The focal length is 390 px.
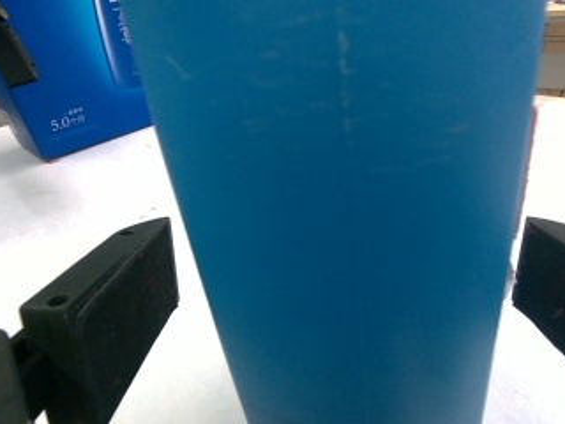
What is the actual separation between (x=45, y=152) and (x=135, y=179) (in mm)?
131

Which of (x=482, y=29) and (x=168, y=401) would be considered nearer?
(x=482, y=29)

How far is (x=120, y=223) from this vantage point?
0.885ft

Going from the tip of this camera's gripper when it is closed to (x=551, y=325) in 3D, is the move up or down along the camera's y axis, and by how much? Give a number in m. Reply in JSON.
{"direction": "down", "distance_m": 0.018}

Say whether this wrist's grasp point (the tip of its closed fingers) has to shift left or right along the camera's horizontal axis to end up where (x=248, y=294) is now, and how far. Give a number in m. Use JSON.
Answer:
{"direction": "left", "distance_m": 0.021}

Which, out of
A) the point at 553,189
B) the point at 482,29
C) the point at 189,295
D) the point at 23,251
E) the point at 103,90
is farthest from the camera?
the point at 103,90

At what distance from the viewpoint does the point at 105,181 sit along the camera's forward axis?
33.8 centimetres

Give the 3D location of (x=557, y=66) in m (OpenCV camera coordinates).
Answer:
(0.995, -0.529, 1.312)

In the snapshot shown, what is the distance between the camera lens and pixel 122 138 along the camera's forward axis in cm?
43.6

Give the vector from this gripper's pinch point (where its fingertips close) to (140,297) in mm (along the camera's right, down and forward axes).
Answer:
(-45, 11, -33)

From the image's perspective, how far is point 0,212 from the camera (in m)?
0.31

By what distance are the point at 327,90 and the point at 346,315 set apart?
0.95 inches

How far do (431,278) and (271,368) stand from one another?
0.02 metres

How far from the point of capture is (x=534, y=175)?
244 mm

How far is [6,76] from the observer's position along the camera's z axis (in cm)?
30.0

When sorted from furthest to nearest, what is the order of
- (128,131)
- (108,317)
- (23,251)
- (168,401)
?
(128,131) > (23,251) > (168,401) > (108,317)

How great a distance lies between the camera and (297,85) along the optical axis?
33mm

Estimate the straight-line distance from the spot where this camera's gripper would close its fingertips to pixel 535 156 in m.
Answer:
0.23

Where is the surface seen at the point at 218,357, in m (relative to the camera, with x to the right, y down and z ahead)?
(-0.026, 0.060, 0.161)

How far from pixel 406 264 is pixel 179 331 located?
6.20 inches

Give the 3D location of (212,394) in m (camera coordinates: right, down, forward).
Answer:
(-0.026, 0.069, 0.146)

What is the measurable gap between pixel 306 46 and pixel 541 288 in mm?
79

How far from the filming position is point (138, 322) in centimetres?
7.7

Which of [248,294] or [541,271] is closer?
[248,294]

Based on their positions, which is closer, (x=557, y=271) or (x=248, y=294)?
(x=248, y=294)

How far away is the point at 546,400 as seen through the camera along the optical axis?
122 mm
